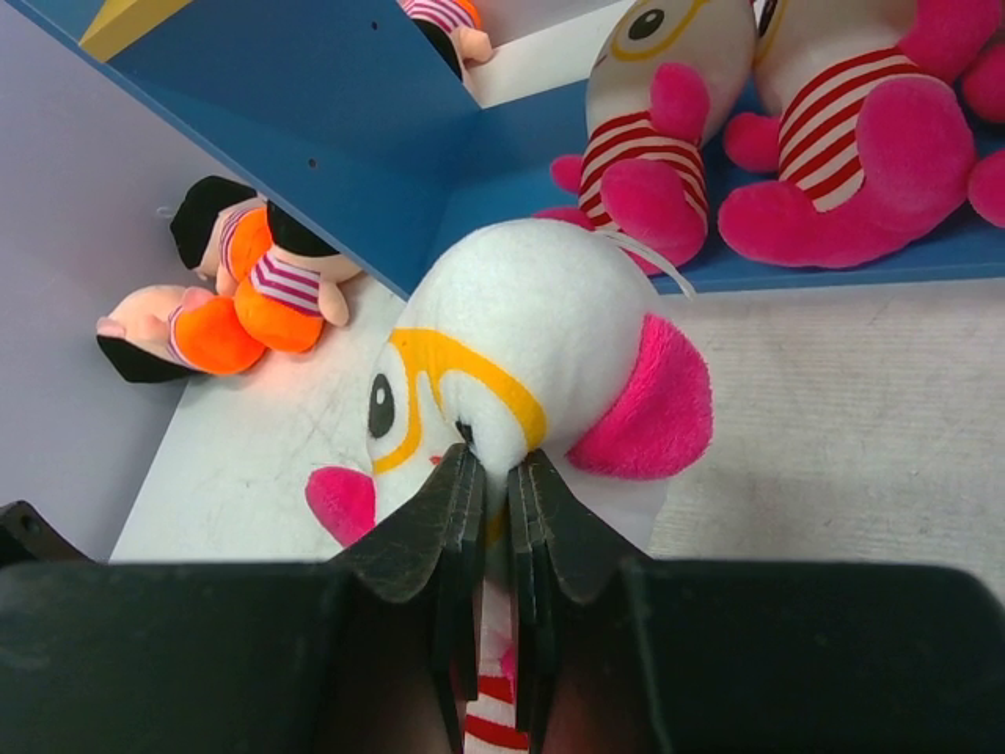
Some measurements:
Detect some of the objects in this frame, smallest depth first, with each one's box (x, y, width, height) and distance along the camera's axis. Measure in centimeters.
1. blue box: [8, 0, 997, 295], 43.3 cm
2. orange black plush doll: [234, 201, 127, 151], 53.0 cm
3. orange black plush doll: [96, 286, 169, 97], 58.9 cm
4. orange black plush doll: [170, 176, 102, 119], 63.5 cm

